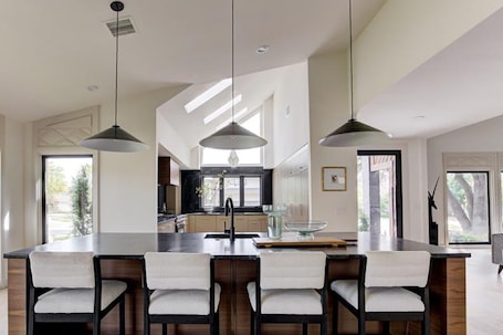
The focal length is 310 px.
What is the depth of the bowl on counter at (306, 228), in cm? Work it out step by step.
Edges: (285, 228), (326, 225)
Physical size ≈ 35.0 cm
Size in the image = √((326 - 285)² + (228 - 225)²) = 41 px
Depth = focal length × physical size / size in the image = 310 × 35.0 / 41 = 264.6 cm
